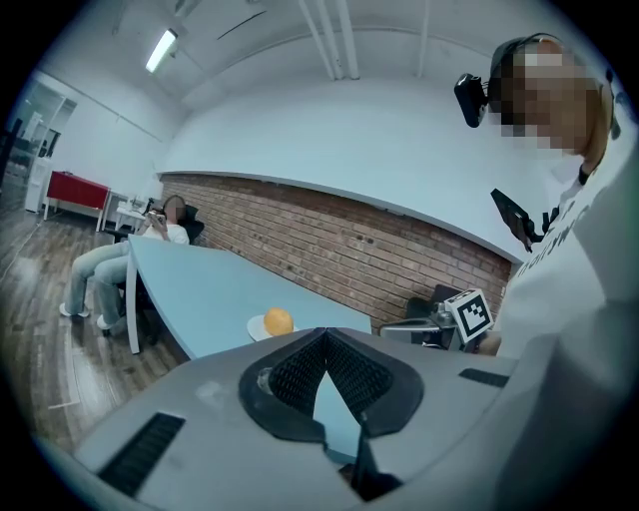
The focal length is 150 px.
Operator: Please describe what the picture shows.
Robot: The picture shows a gripper in front of a light blue table bearing a round yellow-orange object on something white, with a person seated at the far end, another person close by on the right, and a partly brick wall behind.
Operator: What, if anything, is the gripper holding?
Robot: Nothing; its jaws are empty.
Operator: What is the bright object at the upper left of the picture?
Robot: It is a rectangular ceiling light that is switched on.
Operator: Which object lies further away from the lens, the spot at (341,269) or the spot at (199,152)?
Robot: spot at (199,152)
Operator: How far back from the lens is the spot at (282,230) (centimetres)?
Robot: 110.5
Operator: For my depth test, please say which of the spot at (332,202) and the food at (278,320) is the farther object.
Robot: spot at (332,202)
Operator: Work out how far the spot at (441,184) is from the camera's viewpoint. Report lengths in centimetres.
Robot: 72.4
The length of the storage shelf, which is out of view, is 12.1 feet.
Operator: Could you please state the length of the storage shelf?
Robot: The storage shelf is 12.1 feet long.
